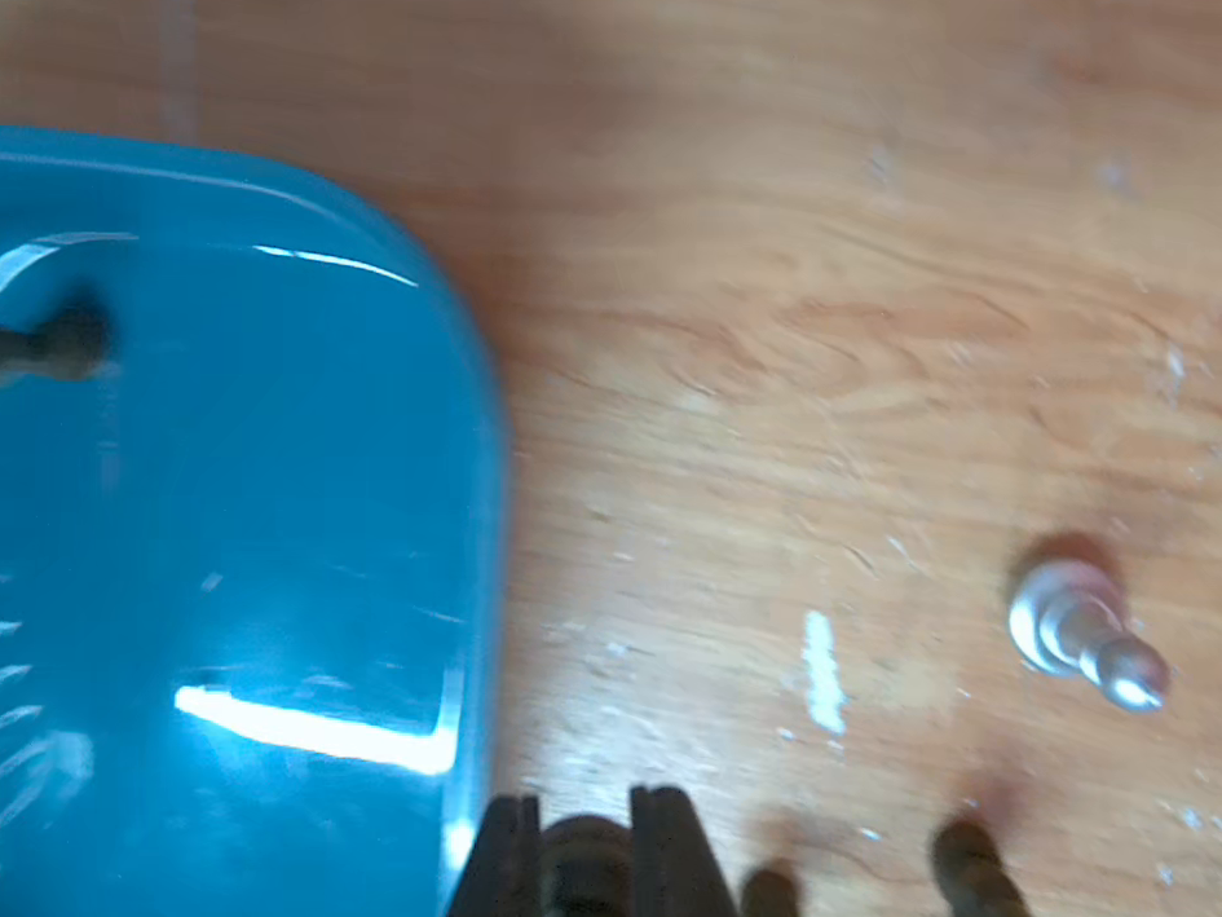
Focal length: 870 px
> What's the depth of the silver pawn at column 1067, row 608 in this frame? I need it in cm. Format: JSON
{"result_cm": 19.1}
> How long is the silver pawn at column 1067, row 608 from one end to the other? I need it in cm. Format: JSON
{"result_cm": 3.3}
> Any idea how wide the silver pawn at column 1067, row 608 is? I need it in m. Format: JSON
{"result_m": 0.021}
